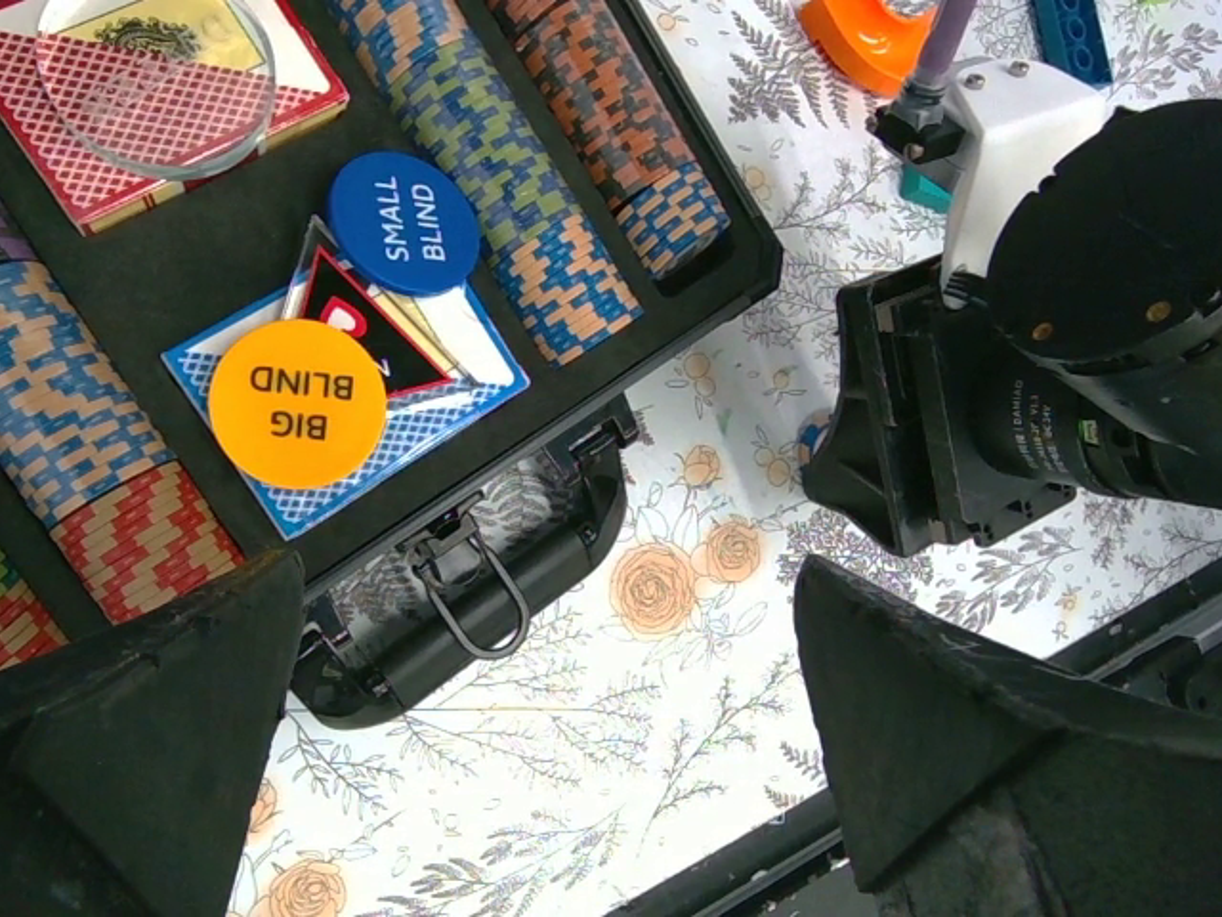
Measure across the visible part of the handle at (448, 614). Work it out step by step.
Actual span ~ 13.6 cm
Opposite edges: (307, 706), (625, 501)
Span in pixels = sqrt((625 - 307)**2 + (706 - 501)**2) = 378 px
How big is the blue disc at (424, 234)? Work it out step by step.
Actual span ~ 4.8 cm
Opposite edges: (332, 189), (476, 260)
Span in pixels = sqrt((476 - 332)**2 + (260 - 189)**2) = 161 px
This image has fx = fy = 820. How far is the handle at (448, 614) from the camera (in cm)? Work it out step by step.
Distance = focal length * actual span / span in pixels = 820 * 13.6 / 378 = 29.5 cm
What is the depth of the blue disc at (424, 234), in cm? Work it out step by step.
Distance = focal length * actual span / span in pixels = 820 * 4.8 / 161 = 24.4 cm
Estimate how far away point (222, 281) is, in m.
0.248
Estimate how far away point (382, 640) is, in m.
0.303
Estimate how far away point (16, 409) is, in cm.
21.5
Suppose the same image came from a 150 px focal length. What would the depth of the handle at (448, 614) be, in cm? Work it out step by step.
Distance = focal length * actual span / span in pixels = 150 * 13.6 / 378 = 5.4 cm
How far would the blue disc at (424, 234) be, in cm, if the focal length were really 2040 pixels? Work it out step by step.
Distance = focal length * actual span / span in pixels = 2040 * 4.8 / 161 = 60.8 cm
